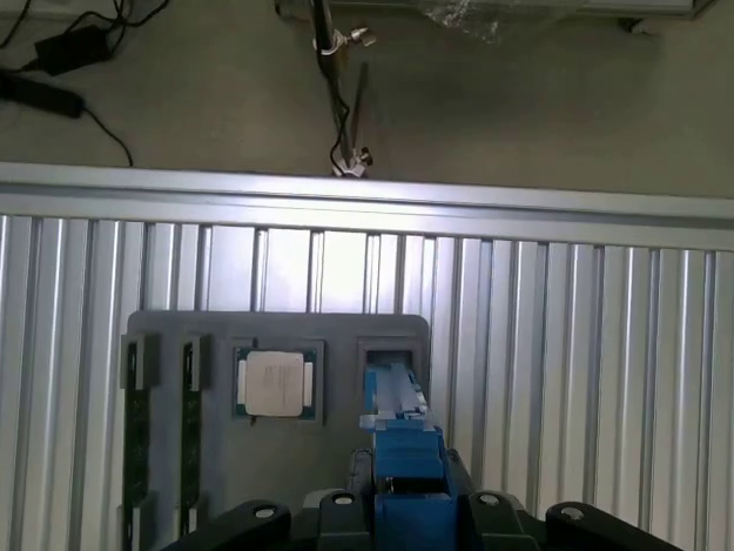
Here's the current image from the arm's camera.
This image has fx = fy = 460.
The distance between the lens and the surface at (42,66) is 1.166m.
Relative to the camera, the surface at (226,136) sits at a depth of 1.178m.
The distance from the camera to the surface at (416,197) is 0.327m.
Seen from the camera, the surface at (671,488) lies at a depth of 0.317m.
